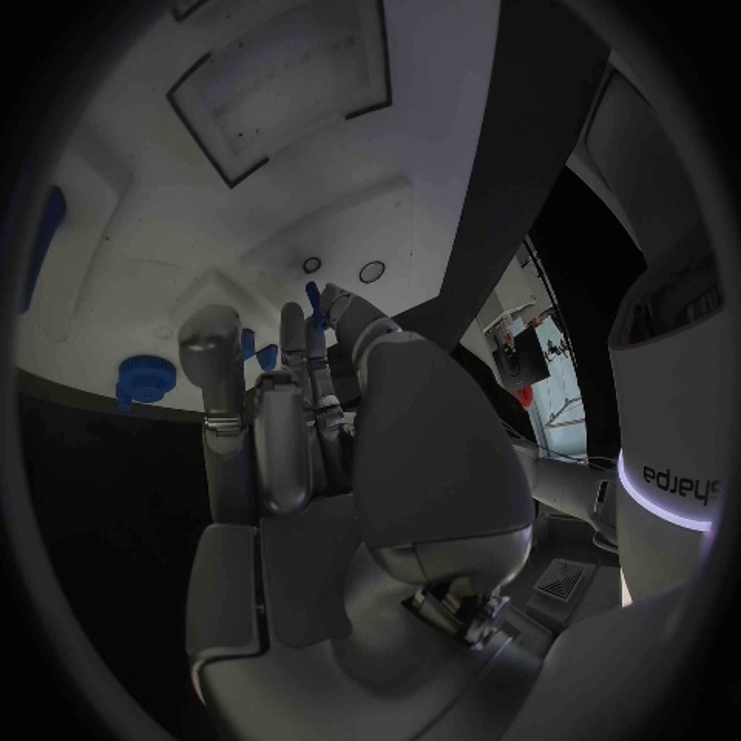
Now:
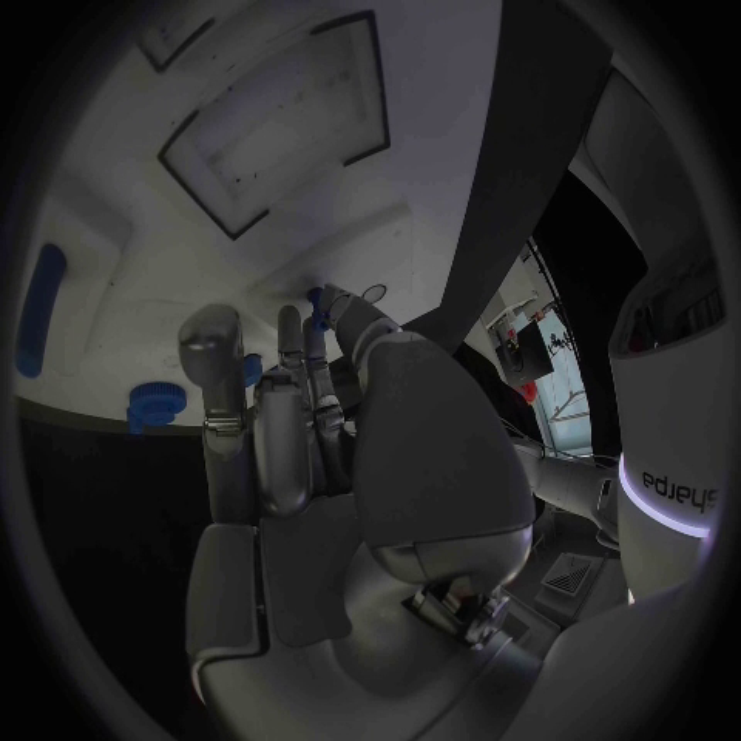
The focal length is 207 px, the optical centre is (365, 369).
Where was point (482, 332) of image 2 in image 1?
[479, 335]
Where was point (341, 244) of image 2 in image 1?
[341, 211]
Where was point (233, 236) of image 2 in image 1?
[231, 184]
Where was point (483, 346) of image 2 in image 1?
[480, 349]
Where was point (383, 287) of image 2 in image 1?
[381, 265]
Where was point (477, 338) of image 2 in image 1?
[474, 341]
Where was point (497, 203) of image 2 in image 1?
[498, 187]
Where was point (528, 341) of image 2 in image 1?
[525, 347]
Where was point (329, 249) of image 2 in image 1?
[328, 215]
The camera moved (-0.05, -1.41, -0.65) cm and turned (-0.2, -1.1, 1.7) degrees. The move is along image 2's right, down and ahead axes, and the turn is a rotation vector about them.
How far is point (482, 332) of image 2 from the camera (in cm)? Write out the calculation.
Same point in image 1: (479, 335)
Lens distortion: too large to triangulate
Depth ≈ 156.5 cm
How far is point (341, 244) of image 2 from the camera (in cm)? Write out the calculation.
Same point in image 1: (341, 211)
Lens distortion: too large to triangulate
Depth ≈ 11.0 cm
